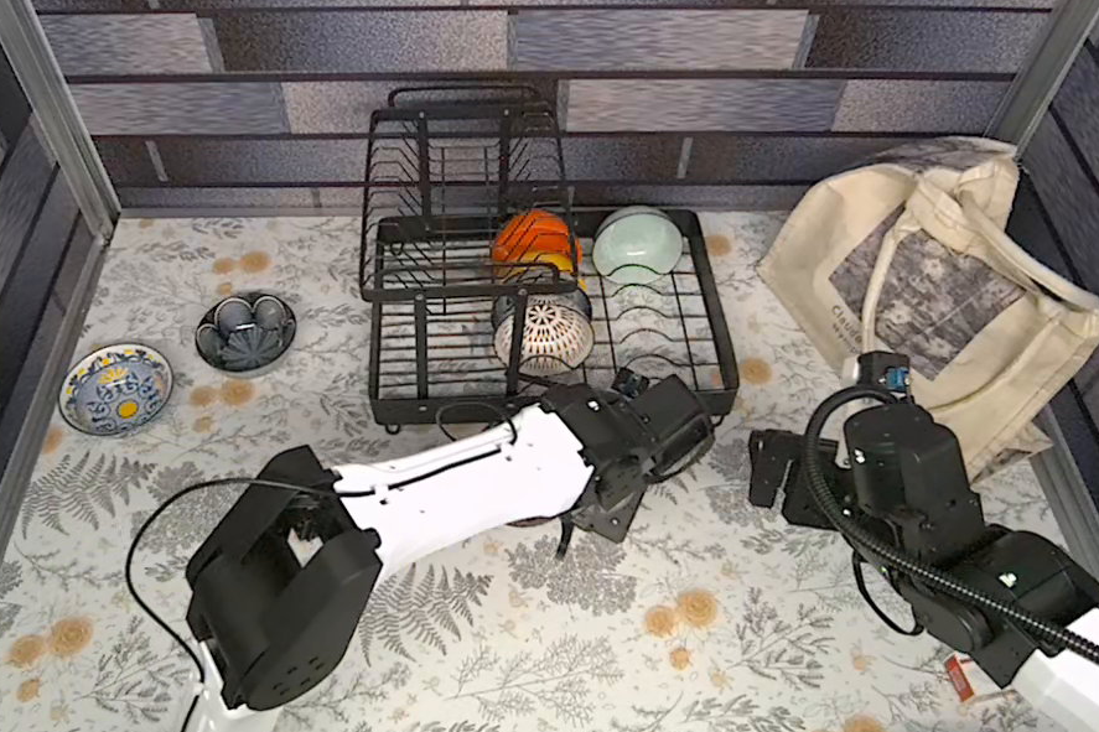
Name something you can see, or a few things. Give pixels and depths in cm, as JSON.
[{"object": "dark grey-blue ceramic bowl", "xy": [250, 331], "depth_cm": 108.5}, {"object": "orange plastic bowl", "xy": [519, 234], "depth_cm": 114.2}, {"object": "pale green ceramic bowl", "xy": [641, 243], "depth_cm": 115.4}, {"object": "blue yellow patterned bowl", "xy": [124, 387], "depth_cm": 104.6}]
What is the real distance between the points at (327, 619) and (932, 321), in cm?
78.8
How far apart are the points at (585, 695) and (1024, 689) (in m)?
0.411
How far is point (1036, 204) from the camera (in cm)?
112.4
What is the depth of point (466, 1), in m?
1.034
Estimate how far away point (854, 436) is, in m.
0.601
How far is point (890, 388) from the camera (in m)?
0.677
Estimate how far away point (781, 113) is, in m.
1.163
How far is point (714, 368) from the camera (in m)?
1.058
